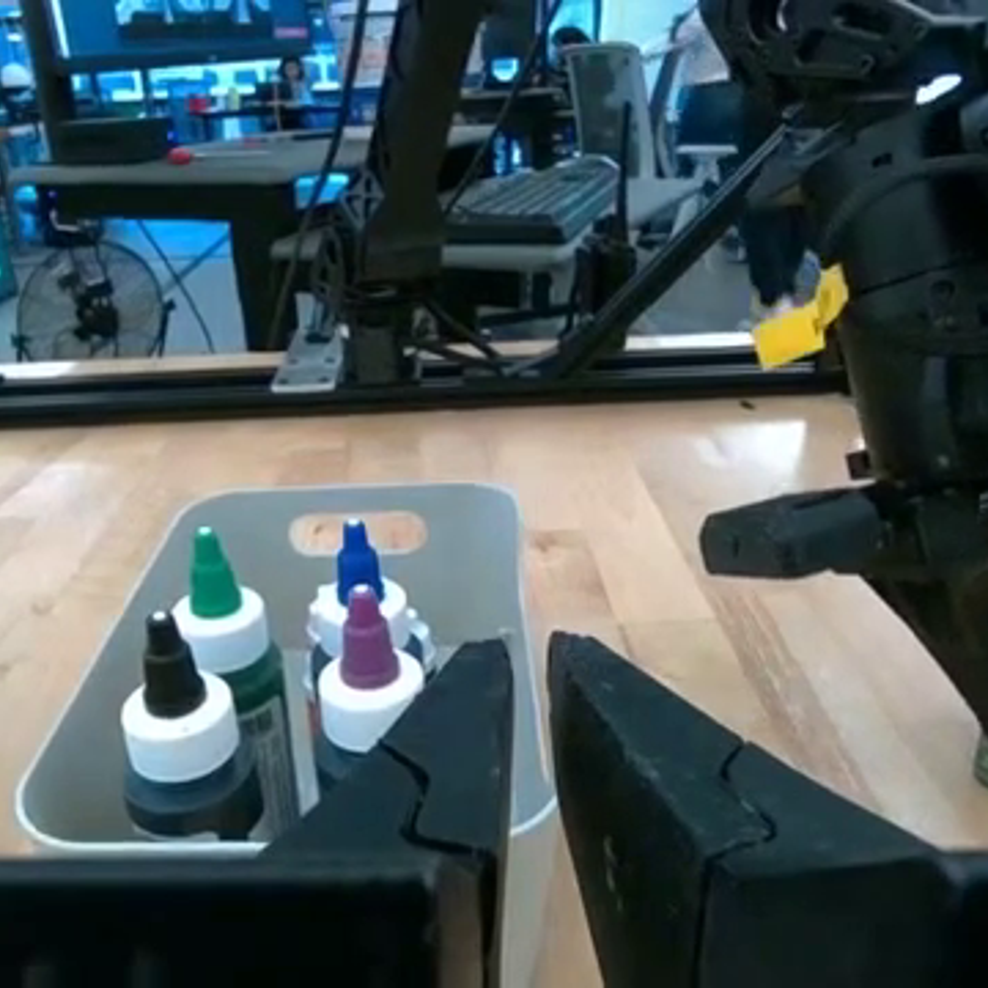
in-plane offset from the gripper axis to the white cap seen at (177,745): Left by 75 mm; down by 75 mm.
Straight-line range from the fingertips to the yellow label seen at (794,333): 241 mm.
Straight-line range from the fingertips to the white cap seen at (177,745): 138 mm.
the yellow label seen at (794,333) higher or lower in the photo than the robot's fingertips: Higher.
